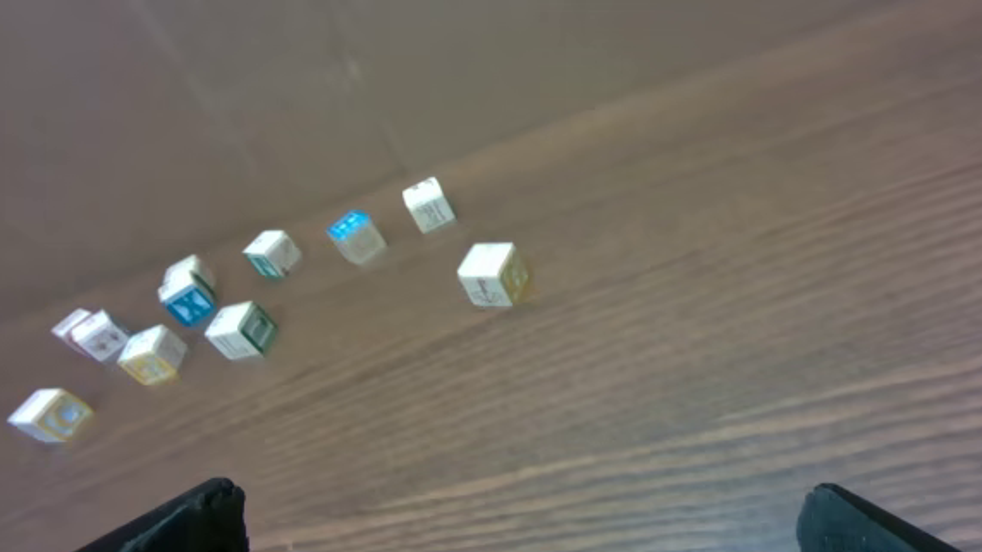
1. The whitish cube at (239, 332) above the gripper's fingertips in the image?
Yes.
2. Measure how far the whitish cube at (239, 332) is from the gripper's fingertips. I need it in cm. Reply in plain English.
Straight-line range from the fingertips to the whitish cube at (239, 332): 37.1cm.
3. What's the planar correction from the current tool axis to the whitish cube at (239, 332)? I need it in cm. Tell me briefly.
It's 21.4cm left and 11.1cm down in the gripper's frame.
